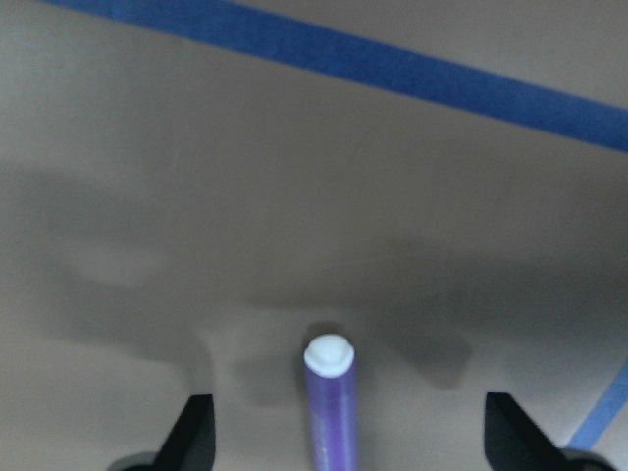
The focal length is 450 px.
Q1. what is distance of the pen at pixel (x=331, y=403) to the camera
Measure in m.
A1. It's roughly 0.148 m from the lens.

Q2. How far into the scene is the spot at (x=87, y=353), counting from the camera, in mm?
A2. Estimated at 143 mm.

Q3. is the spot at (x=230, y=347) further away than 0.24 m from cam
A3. no

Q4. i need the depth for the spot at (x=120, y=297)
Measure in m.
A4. Its depth is about 0.134 m.

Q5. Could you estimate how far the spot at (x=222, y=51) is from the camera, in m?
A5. I'd estimate 0.105 m.

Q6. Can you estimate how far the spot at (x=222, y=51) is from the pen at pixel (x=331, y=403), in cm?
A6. Approximately 11.0 cm.

